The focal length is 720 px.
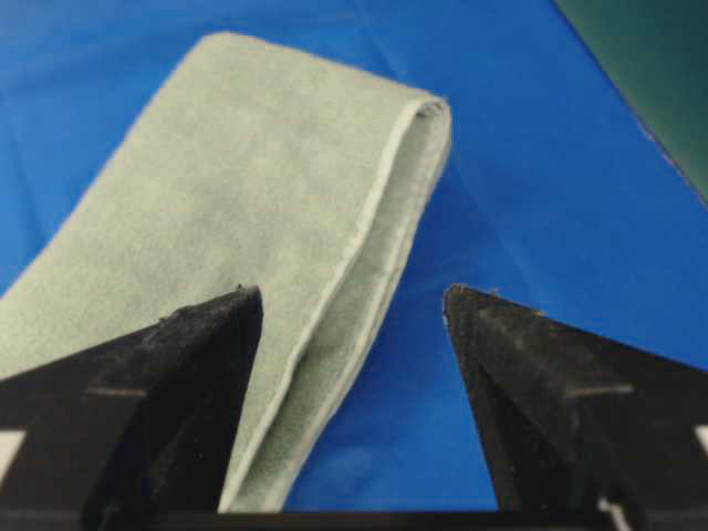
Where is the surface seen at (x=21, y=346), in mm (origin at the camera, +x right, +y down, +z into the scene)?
(-172, 37, 376)

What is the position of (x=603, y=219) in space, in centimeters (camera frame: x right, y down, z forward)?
(16.7, -3.7, 47.3)

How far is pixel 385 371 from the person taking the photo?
0.432m

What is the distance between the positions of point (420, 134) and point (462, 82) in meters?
0.123

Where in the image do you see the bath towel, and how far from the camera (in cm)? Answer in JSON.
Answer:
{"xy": [221, 221], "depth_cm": 41.1}

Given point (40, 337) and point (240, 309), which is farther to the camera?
point (40, 337)

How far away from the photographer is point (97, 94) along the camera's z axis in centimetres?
51.5

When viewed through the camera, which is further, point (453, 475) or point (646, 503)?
point (453, 475)

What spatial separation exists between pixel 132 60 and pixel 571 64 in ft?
1.060

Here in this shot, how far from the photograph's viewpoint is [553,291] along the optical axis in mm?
461

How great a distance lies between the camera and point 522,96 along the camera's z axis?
0.514 meters

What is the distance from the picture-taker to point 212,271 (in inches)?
16.01

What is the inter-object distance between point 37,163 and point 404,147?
0.250 meters

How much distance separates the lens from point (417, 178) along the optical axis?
1.357 ft

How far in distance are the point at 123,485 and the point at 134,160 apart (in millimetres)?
368

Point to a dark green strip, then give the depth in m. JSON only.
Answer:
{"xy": [653, 79], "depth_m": 0.519}

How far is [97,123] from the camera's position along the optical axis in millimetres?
502

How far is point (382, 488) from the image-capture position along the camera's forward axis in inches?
15.52

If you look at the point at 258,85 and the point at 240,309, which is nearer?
the point at 240,309
